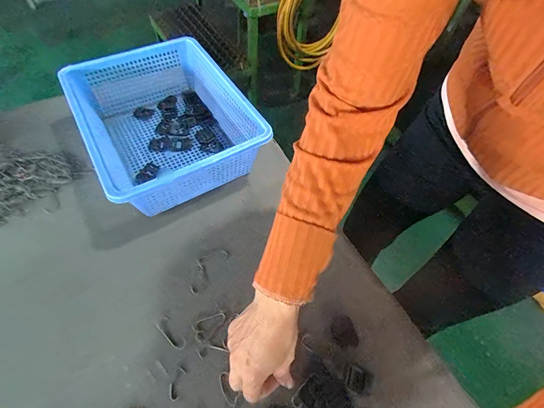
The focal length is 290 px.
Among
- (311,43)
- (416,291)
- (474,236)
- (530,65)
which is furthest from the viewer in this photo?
(311,43)

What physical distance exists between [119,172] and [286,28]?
1.056 metres

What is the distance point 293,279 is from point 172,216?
0.837 ft

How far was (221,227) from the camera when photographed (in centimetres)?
45.5

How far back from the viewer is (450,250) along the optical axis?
550 mm

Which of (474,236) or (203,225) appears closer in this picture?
(203,225)

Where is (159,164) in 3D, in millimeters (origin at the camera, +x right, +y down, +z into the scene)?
(-196, -68, 506)

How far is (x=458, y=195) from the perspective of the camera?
53.1cm

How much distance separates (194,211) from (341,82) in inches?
12.00

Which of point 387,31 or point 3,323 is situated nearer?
point 387,31

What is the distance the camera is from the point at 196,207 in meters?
0.470

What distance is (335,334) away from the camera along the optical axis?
37.5 centimetres

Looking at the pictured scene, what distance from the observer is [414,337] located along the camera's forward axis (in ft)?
1.224

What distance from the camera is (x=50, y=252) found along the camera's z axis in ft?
1.396

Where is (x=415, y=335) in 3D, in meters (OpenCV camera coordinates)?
(0.186, 0.169, 0.375)

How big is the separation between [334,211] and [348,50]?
5.61 inches

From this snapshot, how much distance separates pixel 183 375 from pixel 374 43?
1.294 ft

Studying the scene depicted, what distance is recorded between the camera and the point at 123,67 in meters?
0.525

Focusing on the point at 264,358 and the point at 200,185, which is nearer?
the point at 264,358

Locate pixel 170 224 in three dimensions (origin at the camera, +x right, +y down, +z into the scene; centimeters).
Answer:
(-15.7, 3.1, 45.0)

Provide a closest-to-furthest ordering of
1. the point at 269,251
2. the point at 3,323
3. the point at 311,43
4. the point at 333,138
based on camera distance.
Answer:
the point at 333,138
the point at 269,251
the point at 3,323
the point at 311,43

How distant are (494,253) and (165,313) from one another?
52.5 centimetres

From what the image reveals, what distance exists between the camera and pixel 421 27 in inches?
8.44
